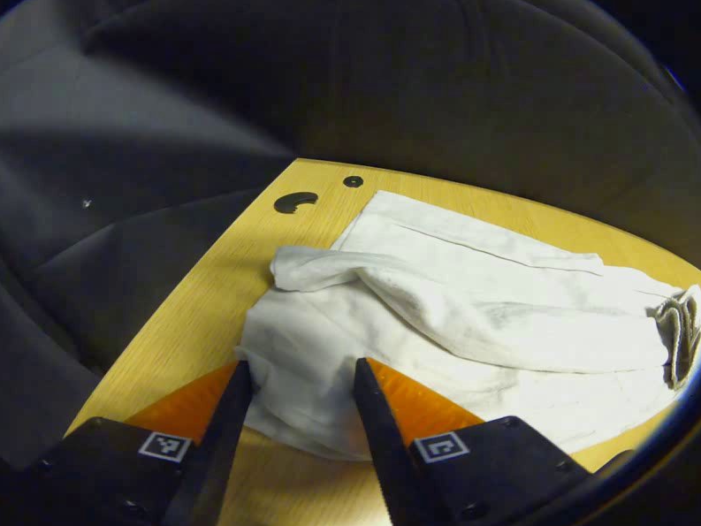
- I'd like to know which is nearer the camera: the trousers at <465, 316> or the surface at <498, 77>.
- the trousers at <465, 316>
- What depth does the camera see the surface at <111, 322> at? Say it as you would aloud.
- thirty-three centimetres
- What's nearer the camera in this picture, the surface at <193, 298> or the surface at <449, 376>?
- the surface at <449, 376>
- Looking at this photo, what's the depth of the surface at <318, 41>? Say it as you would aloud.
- seventeen centimetres
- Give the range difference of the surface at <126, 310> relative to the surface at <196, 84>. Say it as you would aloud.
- thirteen centimetres
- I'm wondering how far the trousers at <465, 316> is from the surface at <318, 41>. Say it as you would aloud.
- twenty-seven centimetres
